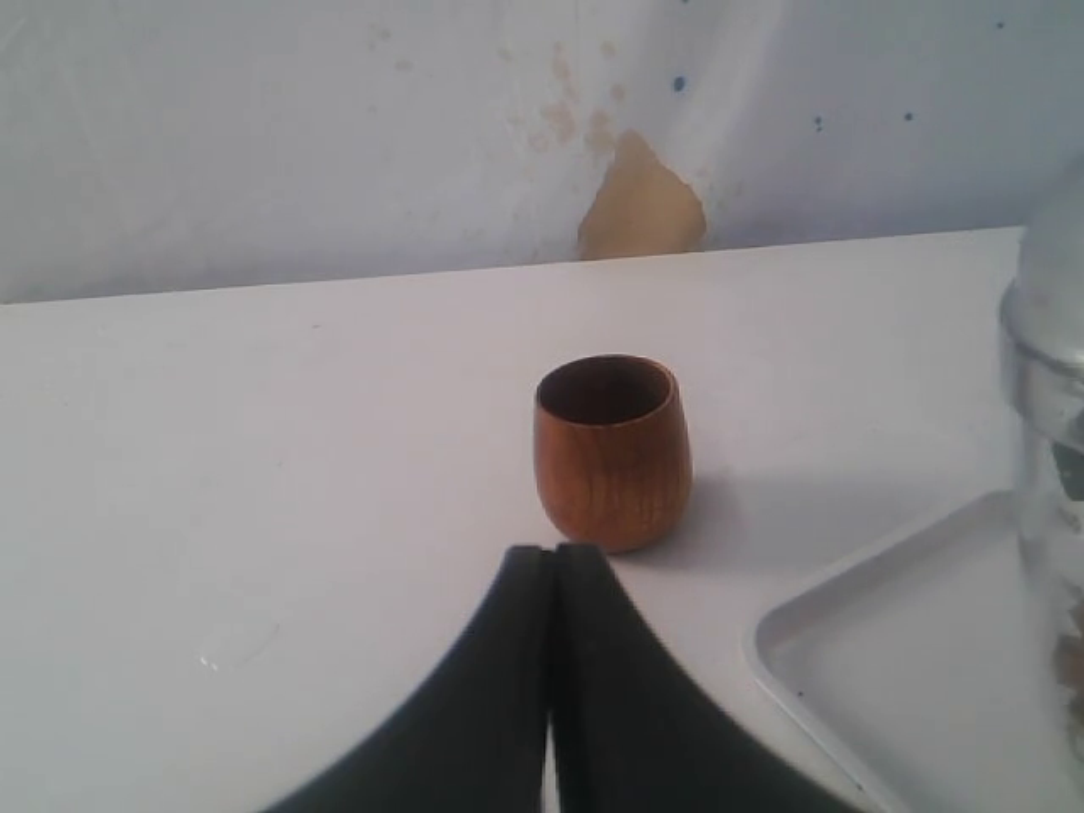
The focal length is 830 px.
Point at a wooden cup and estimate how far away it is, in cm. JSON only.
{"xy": [612, 451], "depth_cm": 35.9}
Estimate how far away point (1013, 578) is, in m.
0.35
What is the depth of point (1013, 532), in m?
0.37
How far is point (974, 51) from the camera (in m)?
0.62
